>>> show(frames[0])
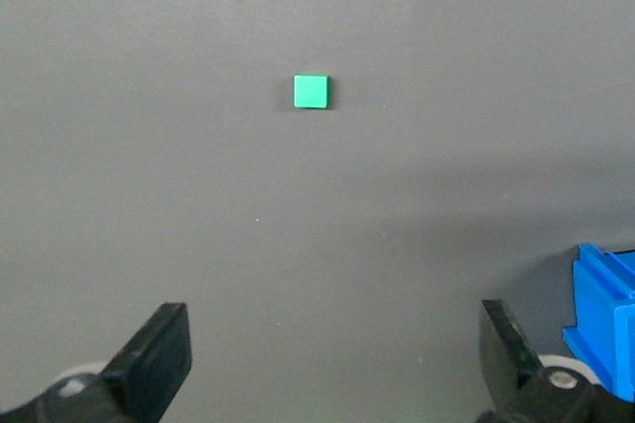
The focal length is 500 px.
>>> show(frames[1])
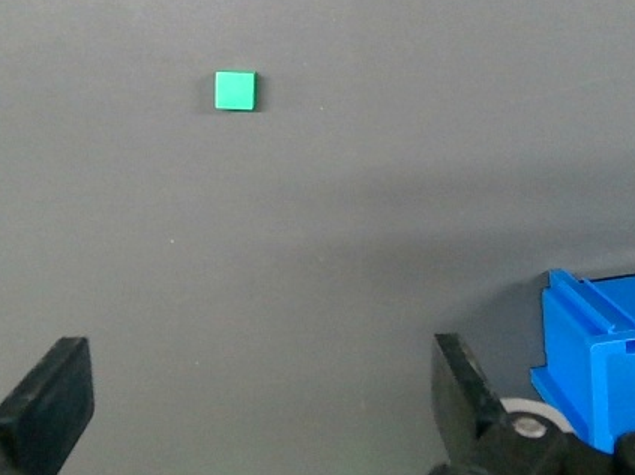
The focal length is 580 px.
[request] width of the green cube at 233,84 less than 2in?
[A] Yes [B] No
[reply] A
